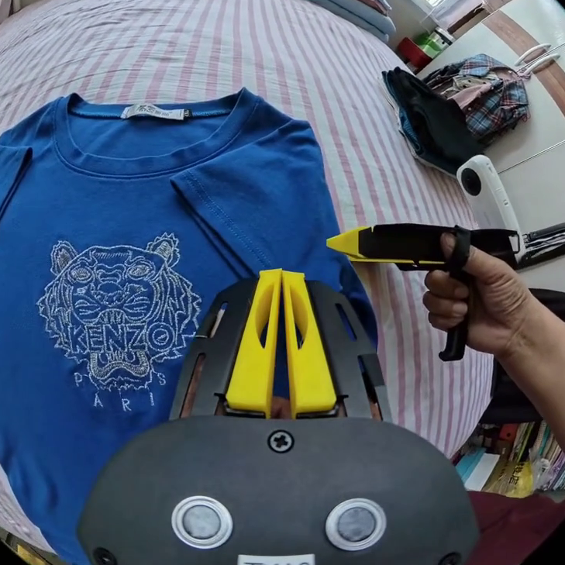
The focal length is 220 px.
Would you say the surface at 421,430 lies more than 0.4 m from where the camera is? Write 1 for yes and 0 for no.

1

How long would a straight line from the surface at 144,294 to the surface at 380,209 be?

0.601 m

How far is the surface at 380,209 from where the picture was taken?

0.562 m

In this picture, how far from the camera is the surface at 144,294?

0.304 m

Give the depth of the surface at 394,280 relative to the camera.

0.547 m

